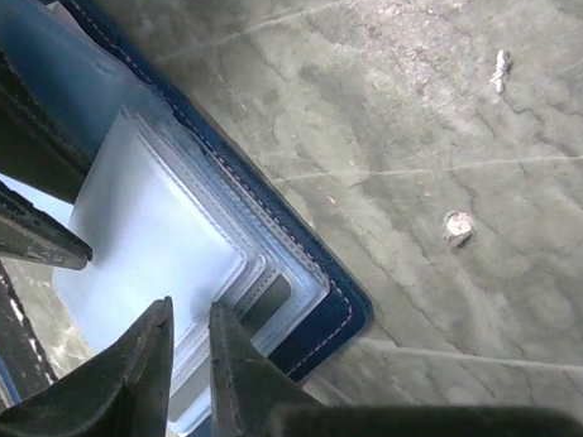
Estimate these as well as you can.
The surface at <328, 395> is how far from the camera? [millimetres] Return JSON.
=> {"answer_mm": 146}
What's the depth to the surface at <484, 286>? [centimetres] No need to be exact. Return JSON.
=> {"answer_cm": 11}
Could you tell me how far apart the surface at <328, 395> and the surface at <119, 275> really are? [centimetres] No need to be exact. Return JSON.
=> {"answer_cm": 7}
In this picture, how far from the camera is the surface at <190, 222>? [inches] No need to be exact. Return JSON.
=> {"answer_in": 6}
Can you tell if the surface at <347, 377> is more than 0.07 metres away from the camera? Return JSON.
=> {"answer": true}
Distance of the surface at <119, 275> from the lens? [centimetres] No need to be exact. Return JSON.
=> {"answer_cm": 16}
